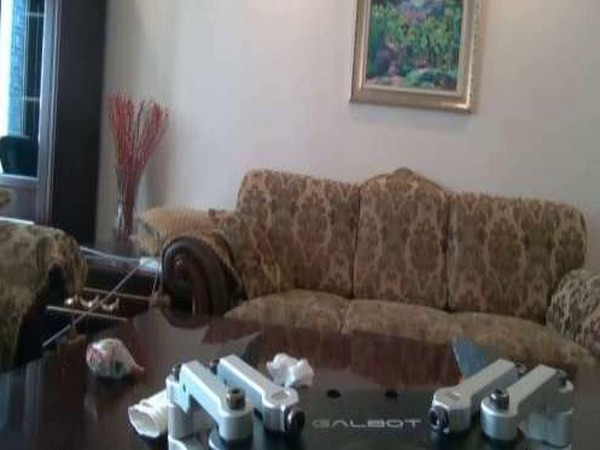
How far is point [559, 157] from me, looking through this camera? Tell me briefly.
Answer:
Maybe 2.35 m.
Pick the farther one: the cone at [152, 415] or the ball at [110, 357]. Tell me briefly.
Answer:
The ball.
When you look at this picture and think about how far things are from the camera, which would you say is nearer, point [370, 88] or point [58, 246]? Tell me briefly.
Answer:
Closer: point [58, 246]
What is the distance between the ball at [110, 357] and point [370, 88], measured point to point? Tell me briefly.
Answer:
About 2.14 m, straight-line.
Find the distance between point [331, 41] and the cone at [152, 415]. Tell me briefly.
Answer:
About 2.33 m apart.
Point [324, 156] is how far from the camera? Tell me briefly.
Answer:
Depth: 2.65 m.
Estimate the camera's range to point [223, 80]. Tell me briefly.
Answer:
Roughly 2.77 m from the viewpoint.
